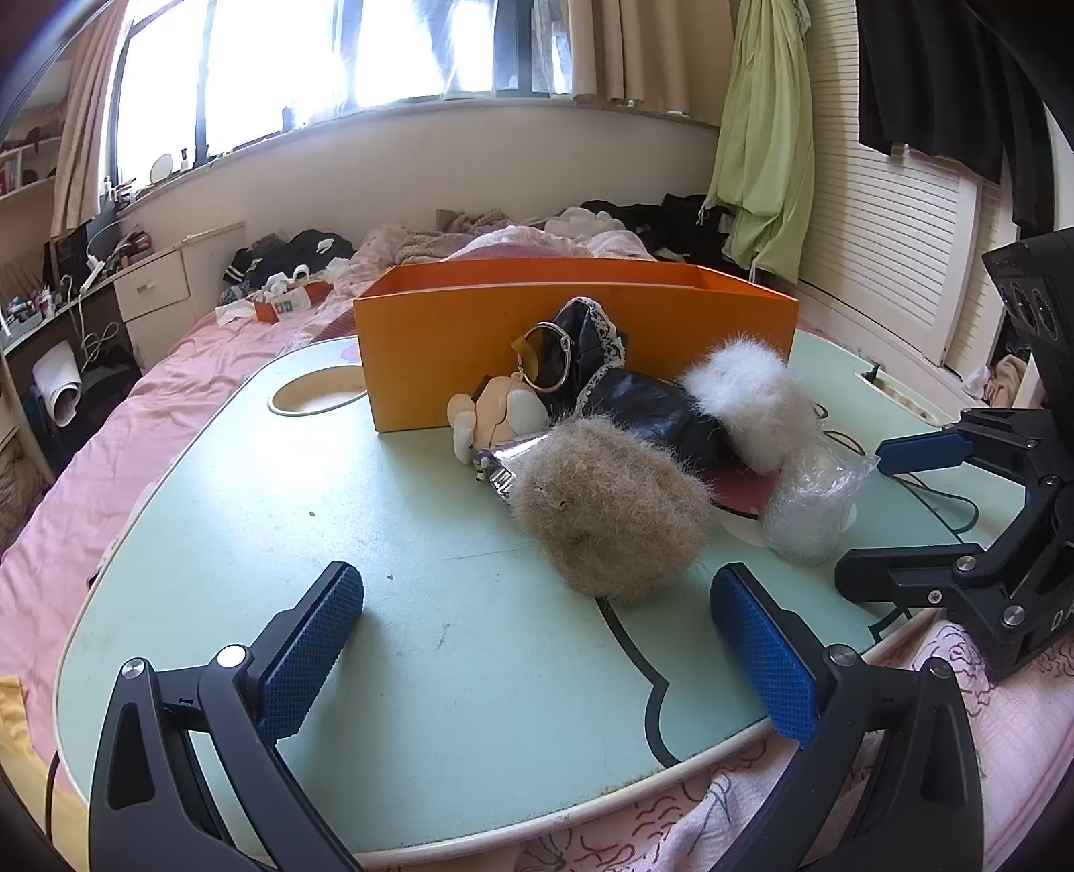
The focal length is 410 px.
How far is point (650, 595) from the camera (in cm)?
11.4
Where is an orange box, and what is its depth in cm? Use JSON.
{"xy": [437, 328], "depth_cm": 17.6}
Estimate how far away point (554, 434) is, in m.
0.105
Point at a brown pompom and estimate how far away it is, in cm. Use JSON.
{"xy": [609, 504], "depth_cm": 9.3}
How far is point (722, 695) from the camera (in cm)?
8.4
